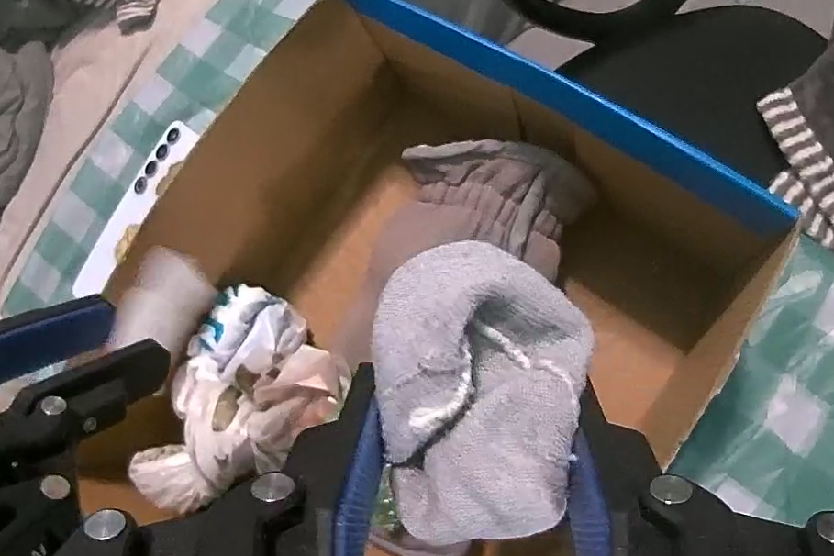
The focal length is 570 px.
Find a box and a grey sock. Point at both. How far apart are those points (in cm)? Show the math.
Box: at (284, 195), depth ~ 30.0 cm
Grey sock: at (483, 352), depth ~ 11.0 cm
Offset across the image ~ 11.3 cm
Depth offset = 30.0 - 11.0 = 19.0 cm
Straight-line distance = sqrt(offset across the image**2 + depth offset**2) = sqrt(11.3**2 + 19.0**2) = 22.1 cm
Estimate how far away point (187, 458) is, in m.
0.253
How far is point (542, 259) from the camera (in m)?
0.255
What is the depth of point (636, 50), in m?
0.564
